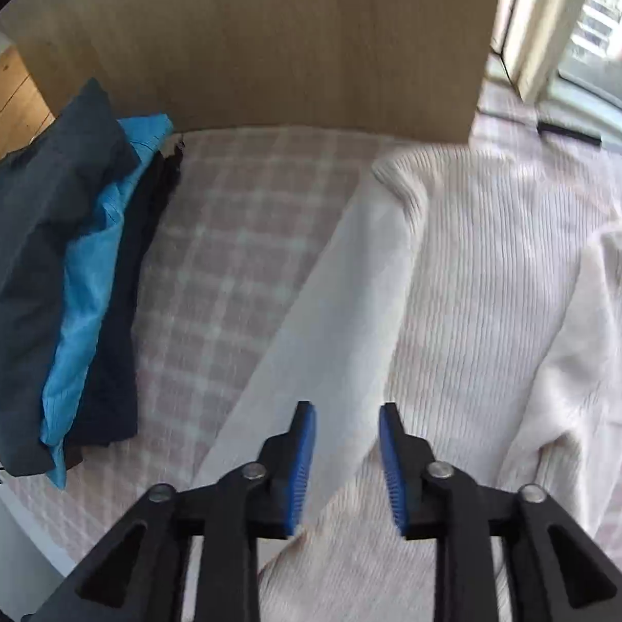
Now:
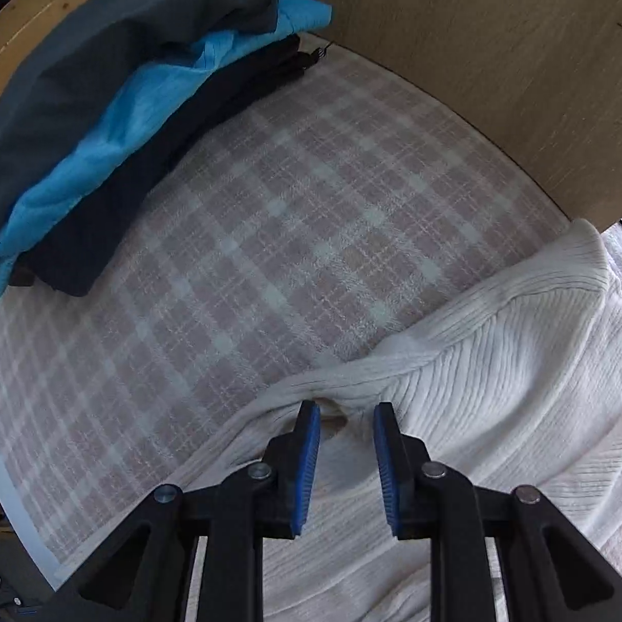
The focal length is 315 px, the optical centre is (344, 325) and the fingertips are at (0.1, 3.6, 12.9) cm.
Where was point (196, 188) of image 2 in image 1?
[162, 308]
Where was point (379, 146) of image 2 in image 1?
[269, 190]
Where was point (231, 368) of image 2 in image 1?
[269, 414]
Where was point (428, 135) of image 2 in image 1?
[298, 156]
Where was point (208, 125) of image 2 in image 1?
[140, 258]
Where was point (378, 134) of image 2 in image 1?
[263, 182]
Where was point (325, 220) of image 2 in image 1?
[267, 270]
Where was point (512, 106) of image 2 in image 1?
[343, 91]
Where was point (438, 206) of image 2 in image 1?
[339, 205]
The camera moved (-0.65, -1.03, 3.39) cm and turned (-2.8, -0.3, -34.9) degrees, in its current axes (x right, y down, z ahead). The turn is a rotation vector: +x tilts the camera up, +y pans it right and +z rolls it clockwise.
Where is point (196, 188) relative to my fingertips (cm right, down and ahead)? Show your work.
Same point in image 1: (162, 308)
Lens distortion: too large to triangulate
Estimated depth ~ 15.6 cm
Right of the camera ~ -8.6 cm
Down from the camera ~ -7.9 cm
Offset = (right, down, depth) - fingertips = (-8.6, -7.9, 15.6) - (0.1, 3.6, 12.9) = (-8.7, -11.5, 2.7) cm
Between the fingers? no
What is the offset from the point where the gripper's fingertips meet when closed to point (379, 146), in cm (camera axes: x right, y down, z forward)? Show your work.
Same point in image 1: (269, 190)
Lens distortion: too large to triangulate
Estimated depth ~ 16.3 cm
Right of the camera ~ 2.1 cm
Down from the camera ~ -10.5 cm
Offset = (right, down, depth) - fingertips = (2.1, -10.5, 16.3) - (0.1, 3.6, 12.9) = (2.0, -14.1, 3.4) cm
Between the fingers? no
